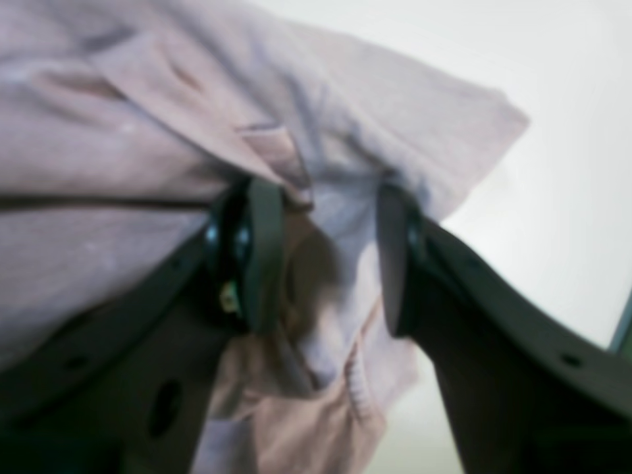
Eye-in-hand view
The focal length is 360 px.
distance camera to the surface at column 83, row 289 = 0.097 m
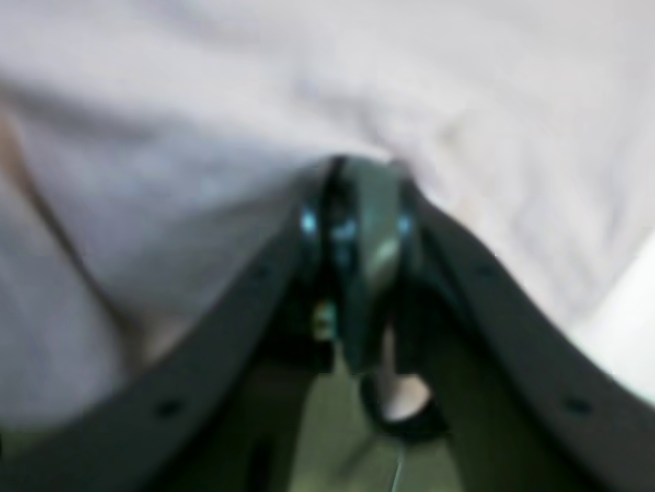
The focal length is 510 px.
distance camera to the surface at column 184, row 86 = 0.128 m
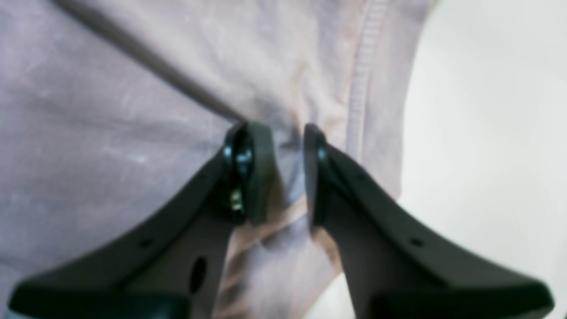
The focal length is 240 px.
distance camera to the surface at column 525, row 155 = 0.148 m
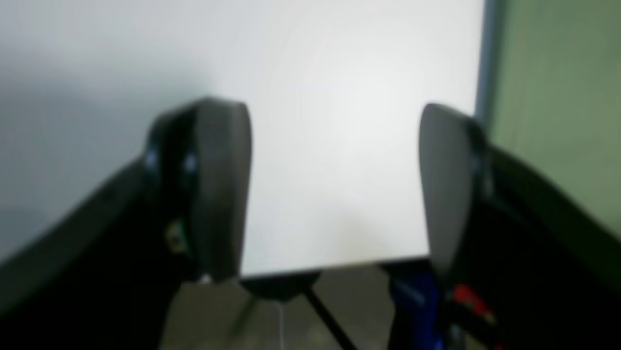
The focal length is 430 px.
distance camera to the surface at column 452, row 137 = 0.088 m
